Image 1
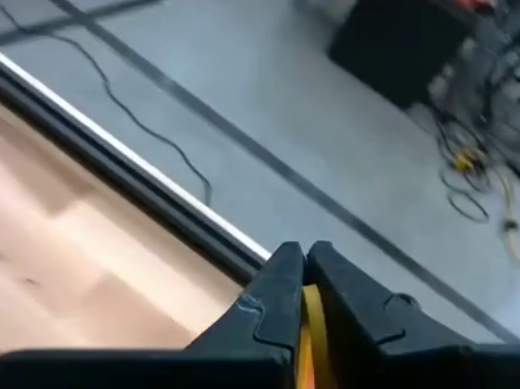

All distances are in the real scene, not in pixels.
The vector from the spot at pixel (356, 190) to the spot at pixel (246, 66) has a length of 0.8 metres.
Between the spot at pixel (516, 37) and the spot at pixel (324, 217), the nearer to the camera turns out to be the spot at pixel (324, 217).
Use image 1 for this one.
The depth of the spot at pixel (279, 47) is 2.3 metres.
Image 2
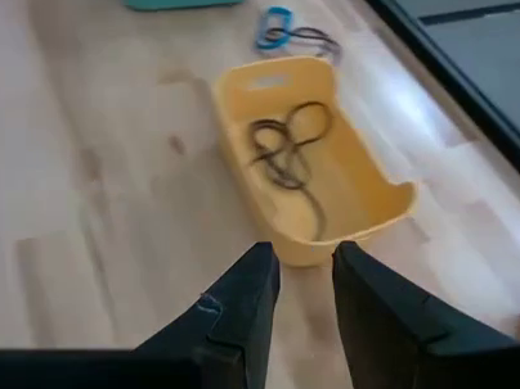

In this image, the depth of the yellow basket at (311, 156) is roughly 0.3 metres.
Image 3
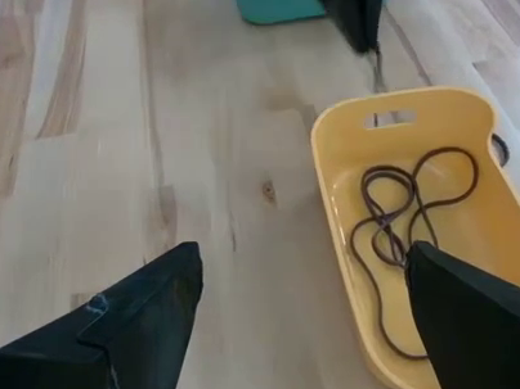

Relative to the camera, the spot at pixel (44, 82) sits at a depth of 0.3 metres.
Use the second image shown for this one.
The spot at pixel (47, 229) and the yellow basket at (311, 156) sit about 0.2 metres from each other.
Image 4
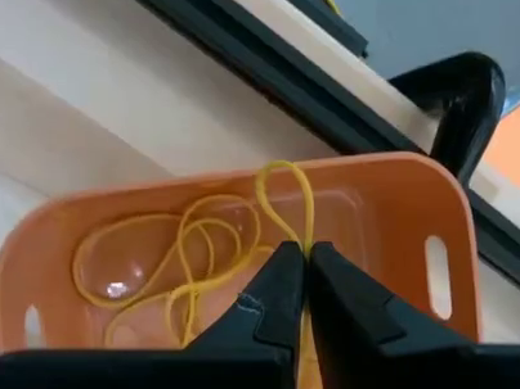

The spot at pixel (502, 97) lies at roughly 0.2 metres from the camera.
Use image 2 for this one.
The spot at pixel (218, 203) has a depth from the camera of 0.3 metres.
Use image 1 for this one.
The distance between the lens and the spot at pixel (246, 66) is 2.1 metres.
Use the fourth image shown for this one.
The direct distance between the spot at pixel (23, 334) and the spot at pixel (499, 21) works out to 1.4 metres.
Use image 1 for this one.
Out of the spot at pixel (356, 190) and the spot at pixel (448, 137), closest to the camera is the spot at pixel (356, 190).
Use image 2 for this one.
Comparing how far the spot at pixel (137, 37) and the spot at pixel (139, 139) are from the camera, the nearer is the spot at pixel (139, 139).
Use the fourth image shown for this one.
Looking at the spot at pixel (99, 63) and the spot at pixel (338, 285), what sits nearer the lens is the spot at pixel (338, 285).
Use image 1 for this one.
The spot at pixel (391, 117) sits 2.3 metres from the camera.
